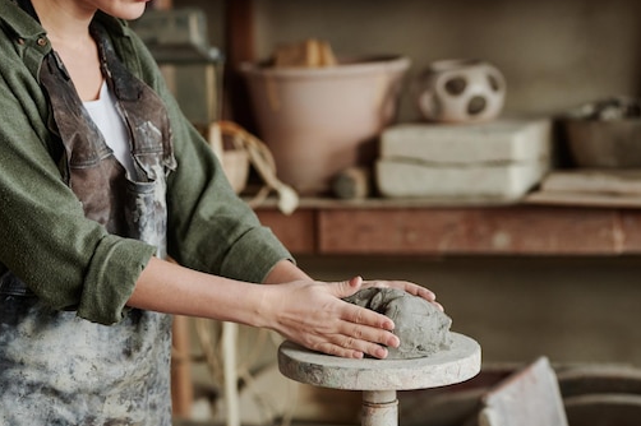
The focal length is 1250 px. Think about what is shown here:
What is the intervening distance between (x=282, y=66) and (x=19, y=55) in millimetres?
1738

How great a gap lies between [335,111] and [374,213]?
1.06 ft

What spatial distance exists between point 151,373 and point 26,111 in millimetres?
493

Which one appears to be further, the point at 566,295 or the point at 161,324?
the point at 566,295

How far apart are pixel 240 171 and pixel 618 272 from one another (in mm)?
1288

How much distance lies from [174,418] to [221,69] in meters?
1.05

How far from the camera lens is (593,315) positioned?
3.98 m

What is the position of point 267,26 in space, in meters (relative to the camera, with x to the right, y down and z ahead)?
(-0.17, -0.61, 4.08)

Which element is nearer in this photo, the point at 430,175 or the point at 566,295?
the point at 430,175

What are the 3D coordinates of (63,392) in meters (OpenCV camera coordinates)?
(-0.39, 0.27, 1.91)

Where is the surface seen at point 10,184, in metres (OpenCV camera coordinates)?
(-0.43, -0.04, 1.73)

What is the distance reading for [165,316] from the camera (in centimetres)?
205

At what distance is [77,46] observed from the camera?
1.97 m

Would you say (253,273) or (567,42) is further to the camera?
(567,42)

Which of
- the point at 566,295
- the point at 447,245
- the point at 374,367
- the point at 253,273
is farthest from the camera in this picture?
the point at 566,295

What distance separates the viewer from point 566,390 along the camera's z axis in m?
3.47

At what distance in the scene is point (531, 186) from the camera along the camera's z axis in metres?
3.42

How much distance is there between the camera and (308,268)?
166 inches

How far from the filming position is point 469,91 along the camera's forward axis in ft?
11.5

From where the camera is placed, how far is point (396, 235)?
11.0 ft

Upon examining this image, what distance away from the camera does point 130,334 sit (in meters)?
1.98

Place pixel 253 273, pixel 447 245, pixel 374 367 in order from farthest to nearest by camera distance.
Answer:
pixel 447 245 > pixel 253 273 > pixel 374 367

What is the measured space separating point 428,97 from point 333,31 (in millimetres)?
607
